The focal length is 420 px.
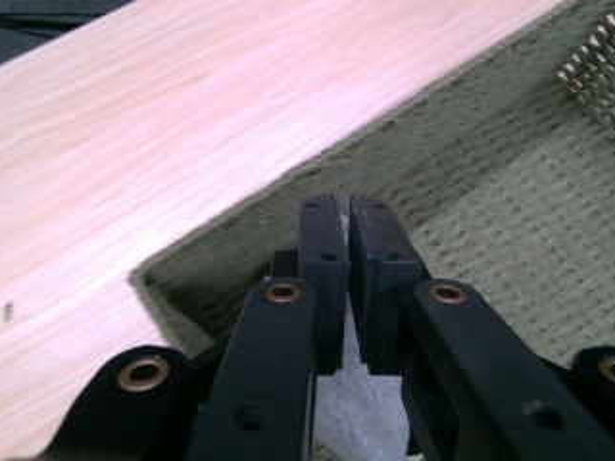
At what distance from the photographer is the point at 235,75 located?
38.8cm

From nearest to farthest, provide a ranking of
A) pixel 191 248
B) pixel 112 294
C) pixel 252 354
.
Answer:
pixel 252 354 < pixel 191 248 < pixel 112 294

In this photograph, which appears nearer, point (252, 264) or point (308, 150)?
point (252, 264)

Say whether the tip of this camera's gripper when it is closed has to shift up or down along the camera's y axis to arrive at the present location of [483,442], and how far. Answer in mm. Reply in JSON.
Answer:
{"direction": "down", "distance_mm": 25}

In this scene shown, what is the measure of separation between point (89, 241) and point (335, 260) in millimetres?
312

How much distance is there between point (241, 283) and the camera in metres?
0.32

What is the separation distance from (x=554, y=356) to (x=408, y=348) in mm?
280

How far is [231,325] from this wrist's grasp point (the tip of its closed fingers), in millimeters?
224

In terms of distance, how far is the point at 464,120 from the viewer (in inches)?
12.69

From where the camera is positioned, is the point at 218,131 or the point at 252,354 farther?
the point at 218,131

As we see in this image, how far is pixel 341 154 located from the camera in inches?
9.22

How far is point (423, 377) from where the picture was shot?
8.0 cm

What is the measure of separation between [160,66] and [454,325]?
0.40 m

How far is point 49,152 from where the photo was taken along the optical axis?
14.38 inches

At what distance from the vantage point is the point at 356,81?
386mm

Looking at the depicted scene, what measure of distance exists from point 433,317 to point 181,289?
0.21 meters

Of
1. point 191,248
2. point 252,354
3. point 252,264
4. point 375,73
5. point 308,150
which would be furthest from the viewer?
point 375,73

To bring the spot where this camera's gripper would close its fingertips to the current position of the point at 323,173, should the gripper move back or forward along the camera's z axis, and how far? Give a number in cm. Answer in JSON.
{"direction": "forward", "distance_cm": 13.4}

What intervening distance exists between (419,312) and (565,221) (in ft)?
1.06

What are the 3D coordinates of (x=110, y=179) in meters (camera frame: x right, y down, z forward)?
(-0.168, -0.044, 0.358)

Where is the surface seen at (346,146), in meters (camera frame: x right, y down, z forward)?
(0.022, -0.046, 0.232)

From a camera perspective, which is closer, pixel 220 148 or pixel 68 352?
pixel 68 352

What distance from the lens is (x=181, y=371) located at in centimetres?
6.2

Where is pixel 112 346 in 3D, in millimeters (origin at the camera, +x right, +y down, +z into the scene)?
(-147, 88, 316)

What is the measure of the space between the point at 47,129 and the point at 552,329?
0.45m

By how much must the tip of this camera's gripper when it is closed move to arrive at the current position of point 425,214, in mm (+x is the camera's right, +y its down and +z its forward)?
(85, -15, 228)

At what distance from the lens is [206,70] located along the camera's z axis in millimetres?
390
